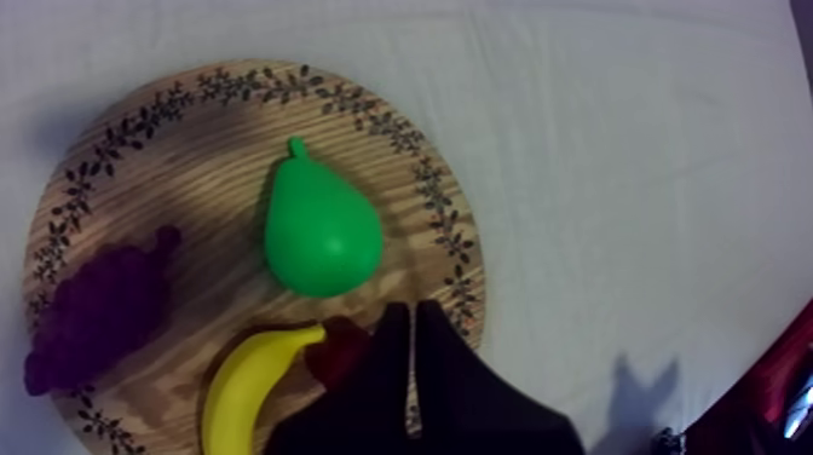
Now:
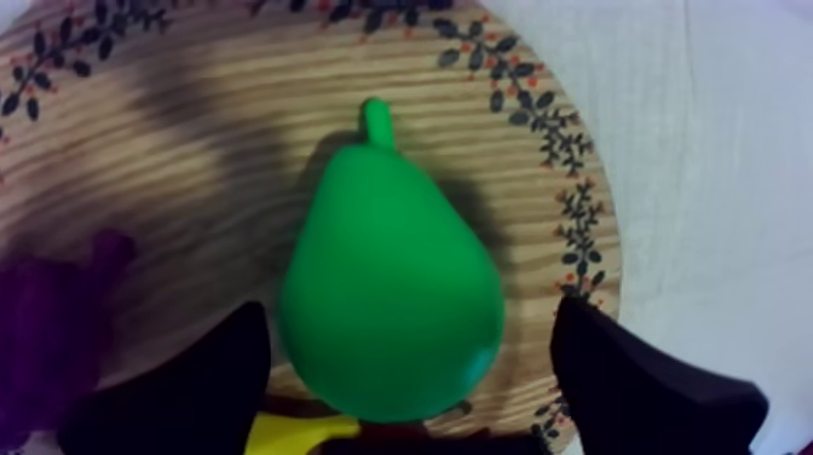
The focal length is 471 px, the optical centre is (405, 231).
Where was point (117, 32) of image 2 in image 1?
[155, 123]
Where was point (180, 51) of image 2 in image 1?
[190, 129]
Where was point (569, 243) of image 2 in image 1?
[426, 196]
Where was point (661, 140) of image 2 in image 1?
[477, 123]
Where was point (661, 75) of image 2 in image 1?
[466, 84]
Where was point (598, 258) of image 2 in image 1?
[449, 202]
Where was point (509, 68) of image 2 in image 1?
[362, 105]
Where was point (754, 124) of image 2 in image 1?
[558, 94]
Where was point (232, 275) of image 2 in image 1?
[235, 248]
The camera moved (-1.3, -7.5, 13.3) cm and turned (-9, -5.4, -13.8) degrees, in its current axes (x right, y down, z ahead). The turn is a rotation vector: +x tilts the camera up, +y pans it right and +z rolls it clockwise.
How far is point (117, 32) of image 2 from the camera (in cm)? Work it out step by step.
Same point in image 1: (155, 123)
Lens distortion: too large to triangulate
Depth by eye: about 12.3 cm
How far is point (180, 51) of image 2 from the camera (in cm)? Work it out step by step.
Same point in image 1: (190, 129)
Lens distortion: too large to triangulate
Depth by eye: about 13.4 cm
